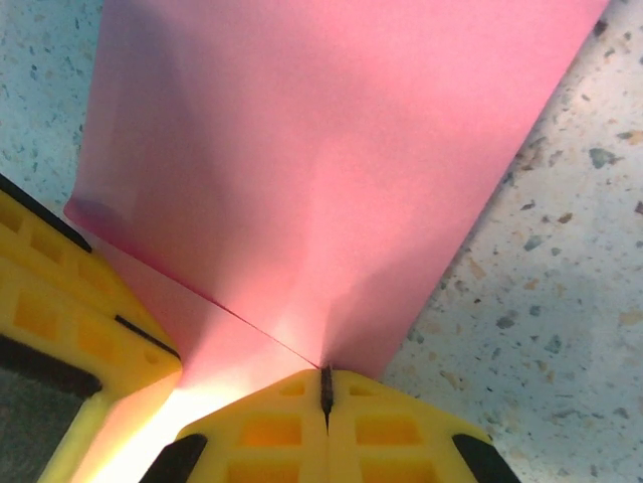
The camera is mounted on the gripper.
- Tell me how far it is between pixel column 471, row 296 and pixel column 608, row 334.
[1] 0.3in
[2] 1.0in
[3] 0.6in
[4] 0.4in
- 2
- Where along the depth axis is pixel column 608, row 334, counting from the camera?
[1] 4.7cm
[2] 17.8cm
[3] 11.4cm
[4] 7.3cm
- 4
